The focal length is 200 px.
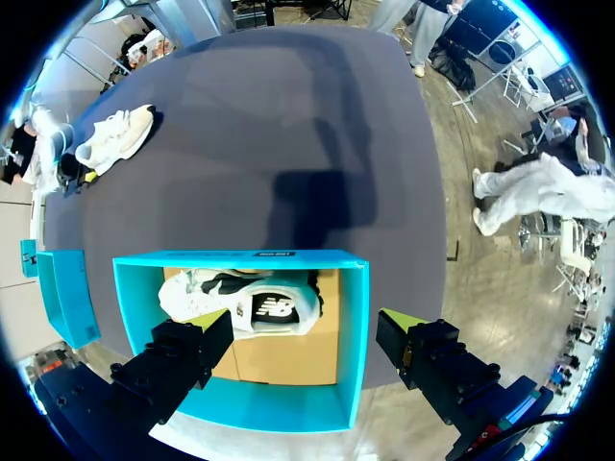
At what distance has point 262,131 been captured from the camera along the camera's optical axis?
1.150ft

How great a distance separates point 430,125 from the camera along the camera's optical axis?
357mm

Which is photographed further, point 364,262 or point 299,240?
point 299,240

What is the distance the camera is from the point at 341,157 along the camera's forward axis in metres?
0.353

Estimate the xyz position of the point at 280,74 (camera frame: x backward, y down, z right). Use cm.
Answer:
(-35.0, -36.1, -5.9)

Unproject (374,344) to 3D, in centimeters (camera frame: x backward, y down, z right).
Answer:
(-35.3, 22.2, 13.8)

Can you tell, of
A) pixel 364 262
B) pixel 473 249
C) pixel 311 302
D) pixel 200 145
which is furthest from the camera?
pixel 473 249

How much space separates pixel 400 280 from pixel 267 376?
1.094 feet

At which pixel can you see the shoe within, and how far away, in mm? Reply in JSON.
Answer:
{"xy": [245, 303], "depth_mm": 250}

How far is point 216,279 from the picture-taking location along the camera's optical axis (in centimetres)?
29.0

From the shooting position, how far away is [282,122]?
351 millimetres

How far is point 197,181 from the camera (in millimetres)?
349

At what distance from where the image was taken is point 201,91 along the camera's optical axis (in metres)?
0.347

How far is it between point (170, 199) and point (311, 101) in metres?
0.353

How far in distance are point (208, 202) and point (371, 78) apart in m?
0.455

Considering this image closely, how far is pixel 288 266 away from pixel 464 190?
1574 mm

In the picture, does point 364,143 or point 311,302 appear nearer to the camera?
point 311,302

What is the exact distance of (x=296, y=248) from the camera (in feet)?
1.155
